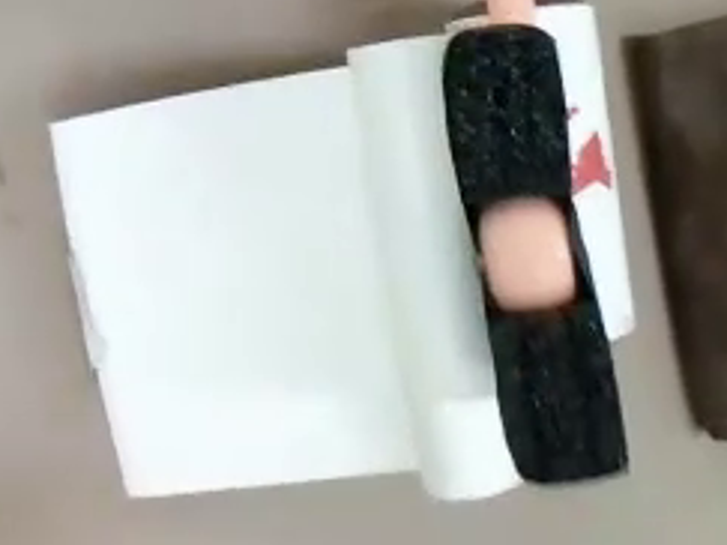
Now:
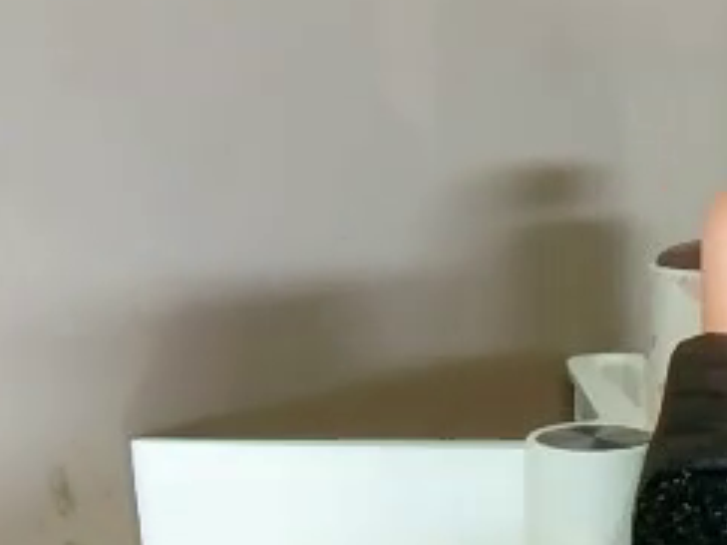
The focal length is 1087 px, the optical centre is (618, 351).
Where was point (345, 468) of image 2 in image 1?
[212, 110]
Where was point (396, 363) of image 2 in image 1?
[269, 59]
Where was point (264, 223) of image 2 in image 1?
out of view
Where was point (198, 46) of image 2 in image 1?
out of view
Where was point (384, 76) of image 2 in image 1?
out of view
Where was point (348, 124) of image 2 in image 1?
out of view
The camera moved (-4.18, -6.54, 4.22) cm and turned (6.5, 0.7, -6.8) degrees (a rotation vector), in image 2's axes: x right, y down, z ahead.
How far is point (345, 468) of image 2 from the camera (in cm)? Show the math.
Same point in image 1: (212, 110)
Lens distortion: too large to triangulate
Depth by eye ≈ 21.1 cm
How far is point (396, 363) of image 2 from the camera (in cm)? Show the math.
Same point in image 1: (269, 59)
Lens distortion: too large to triangulate
Depth by eye ≈ 26.2 cm
